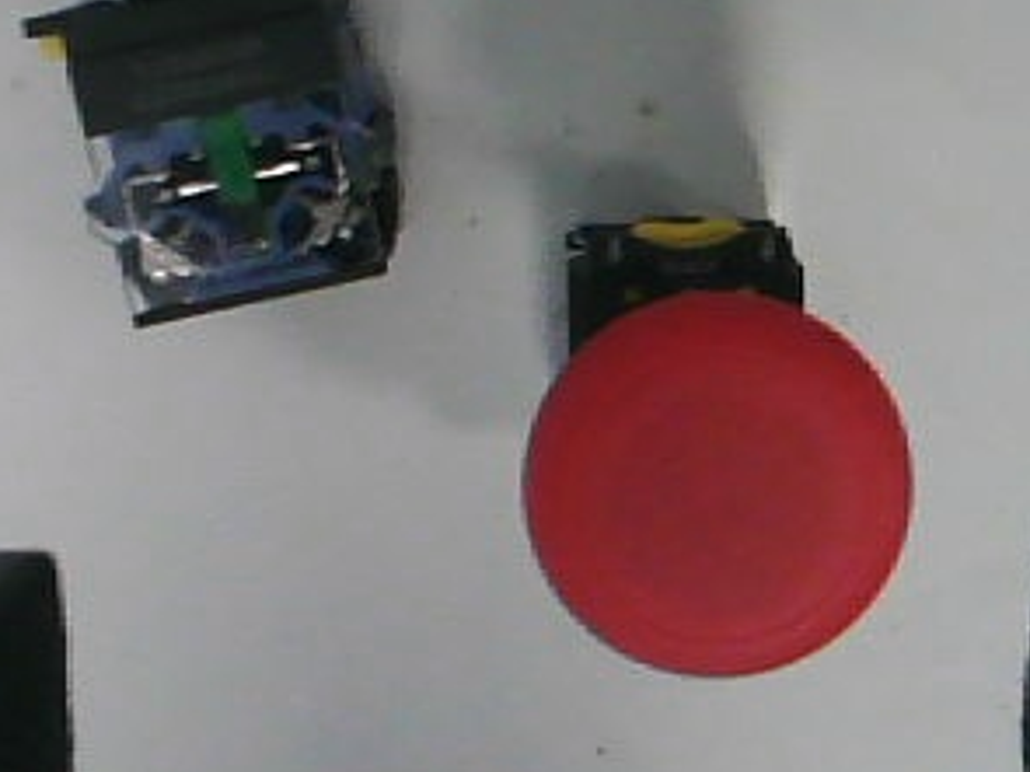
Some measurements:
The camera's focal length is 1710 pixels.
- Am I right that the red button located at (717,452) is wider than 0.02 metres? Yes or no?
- yes
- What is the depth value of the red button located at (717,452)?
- ~0.165 metres
